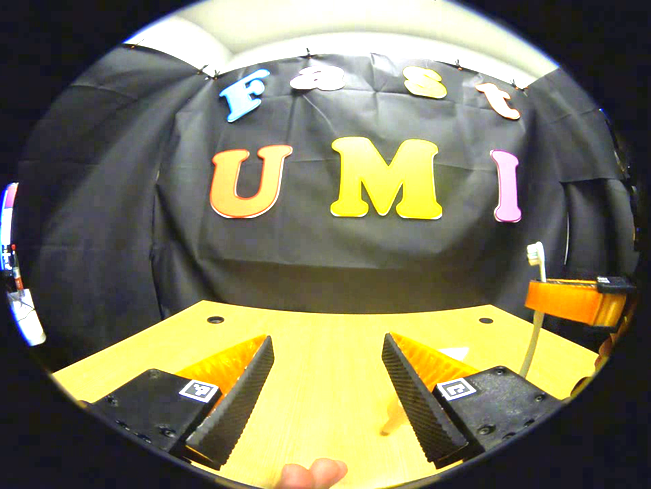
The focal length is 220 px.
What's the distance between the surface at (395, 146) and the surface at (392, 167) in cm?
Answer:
They're about 9.4 centimeters apart.
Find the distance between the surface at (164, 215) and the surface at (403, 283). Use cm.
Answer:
That's roughly 88.1 centimeters.
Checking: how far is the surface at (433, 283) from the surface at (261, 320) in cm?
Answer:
Roughly 56.0 centimeters.
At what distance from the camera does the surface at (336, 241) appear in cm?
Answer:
Roughly 65.2 centimeters.
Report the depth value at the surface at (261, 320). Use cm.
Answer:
Somewhere near 57.8 centimeters.
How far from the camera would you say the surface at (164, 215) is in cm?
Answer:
It's roughly 63.2 centimeters from the lens.
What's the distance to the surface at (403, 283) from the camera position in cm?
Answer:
65.0 centimeters.
